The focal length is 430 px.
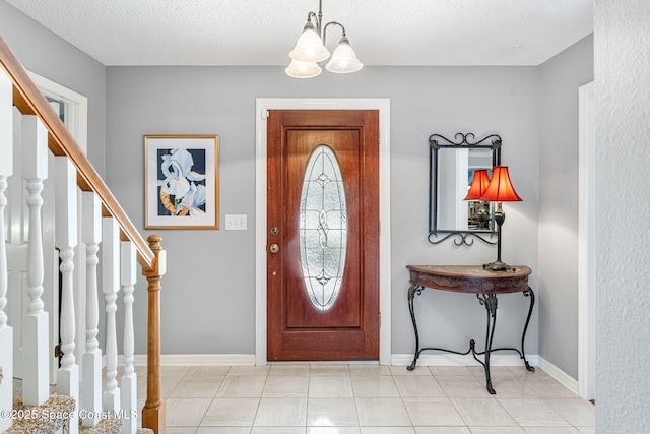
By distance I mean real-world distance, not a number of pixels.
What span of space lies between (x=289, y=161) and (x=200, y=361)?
5.74ft

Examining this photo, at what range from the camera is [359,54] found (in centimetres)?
320

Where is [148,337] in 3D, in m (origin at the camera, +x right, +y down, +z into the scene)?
(-0.83, 0.57, 2.02)

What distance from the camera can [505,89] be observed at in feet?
11.3

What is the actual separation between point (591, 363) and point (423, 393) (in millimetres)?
1115

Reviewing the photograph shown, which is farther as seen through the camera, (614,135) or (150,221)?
(150,221)

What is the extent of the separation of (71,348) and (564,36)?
3254mm

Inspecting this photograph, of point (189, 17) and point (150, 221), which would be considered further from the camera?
point (150, 221)

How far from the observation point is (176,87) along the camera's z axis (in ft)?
11.3

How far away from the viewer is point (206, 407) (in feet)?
8.91

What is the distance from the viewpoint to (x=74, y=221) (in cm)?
135

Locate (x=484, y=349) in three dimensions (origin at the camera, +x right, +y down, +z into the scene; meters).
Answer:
(1.27, 1.05, 3.43)

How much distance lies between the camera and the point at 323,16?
2607 mm

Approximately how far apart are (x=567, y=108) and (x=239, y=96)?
96.2 inches

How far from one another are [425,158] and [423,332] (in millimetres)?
1399

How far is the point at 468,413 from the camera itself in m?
2.64

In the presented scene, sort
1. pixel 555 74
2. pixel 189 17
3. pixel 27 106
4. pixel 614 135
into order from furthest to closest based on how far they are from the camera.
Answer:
pixel 555 74, pixel 189 17, pixel 27 106, pixel 614 135

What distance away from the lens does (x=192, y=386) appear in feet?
9.95

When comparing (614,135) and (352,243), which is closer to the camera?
(614,135)

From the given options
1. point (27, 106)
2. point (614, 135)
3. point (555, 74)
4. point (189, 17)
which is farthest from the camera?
point (555, 74)

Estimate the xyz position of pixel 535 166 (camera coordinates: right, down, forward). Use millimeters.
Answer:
(1688, -407, 3453)

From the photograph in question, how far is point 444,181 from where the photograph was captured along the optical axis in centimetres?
344

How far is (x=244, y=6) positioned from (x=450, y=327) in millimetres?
2739
